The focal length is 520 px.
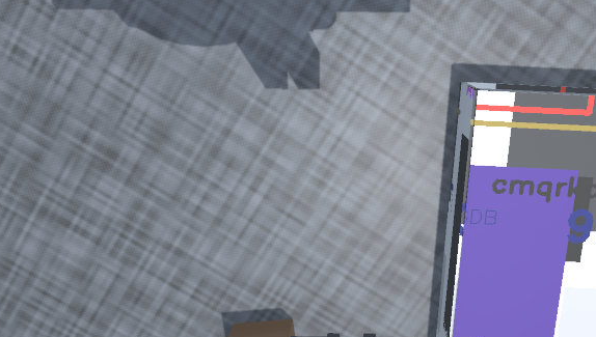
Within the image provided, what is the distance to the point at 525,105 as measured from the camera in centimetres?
15.7

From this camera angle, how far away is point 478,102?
15.9 centimetres

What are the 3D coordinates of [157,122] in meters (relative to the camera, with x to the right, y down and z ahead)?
(-0.052, -0.017, 0.198)

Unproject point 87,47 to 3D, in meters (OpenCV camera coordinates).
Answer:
(-0.075, -0.044, 0.193)

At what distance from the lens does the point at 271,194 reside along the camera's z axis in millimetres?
201

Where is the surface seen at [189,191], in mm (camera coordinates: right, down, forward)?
(-41, 9, 204)

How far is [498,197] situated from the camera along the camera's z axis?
0.167 m

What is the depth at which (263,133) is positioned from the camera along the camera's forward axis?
195mm

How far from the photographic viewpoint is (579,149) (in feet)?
0.522

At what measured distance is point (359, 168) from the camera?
194 millimetres

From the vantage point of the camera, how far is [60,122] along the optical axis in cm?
20.2

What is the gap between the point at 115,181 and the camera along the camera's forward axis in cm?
20.7
